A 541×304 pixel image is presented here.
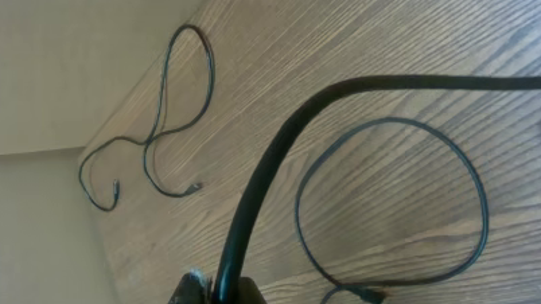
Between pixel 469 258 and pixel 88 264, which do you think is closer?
pixel 469 258

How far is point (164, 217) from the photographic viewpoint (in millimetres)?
720

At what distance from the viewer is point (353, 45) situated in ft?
1.45

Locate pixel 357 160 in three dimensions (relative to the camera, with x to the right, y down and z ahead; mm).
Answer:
(87, 9, 458)

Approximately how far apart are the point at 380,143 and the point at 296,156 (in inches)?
4.23

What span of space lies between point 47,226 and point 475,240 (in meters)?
0.79

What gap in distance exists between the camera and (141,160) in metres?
0.75

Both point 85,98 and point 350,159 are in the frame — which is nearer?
point 350,159

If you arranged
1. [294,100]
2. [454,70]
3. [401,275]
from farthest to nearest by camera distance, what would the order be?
[294,100] > [401,275] > [454,70]

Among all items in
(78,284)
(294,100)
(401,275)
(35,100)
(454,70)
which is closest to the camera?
(454,70)

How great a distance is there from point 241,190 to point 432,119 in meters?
0.27

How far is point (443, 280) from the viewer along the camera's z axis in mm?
414

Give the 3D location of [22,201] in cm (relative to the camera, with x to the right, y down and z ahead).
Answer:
(-50.7, 10.1, 84.8)

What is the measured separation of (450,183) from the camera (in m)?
0.40

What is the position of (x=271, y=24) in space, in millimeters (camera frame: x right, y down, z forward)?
(0, -149, 510)

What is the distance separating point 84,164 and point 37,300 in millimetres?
286

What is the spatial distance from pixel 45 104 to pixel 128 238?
0.986ft

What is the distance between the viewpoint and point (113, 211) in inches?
33.45

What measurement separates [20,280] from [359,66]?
738mm

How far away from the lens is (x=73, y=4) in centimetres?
48.8

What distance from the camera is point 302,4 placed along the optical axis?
1.564ft

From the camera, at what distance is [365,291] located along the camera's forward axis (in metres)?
0.47

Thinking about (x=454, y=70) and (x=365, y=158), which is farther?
(x=365, y=158)
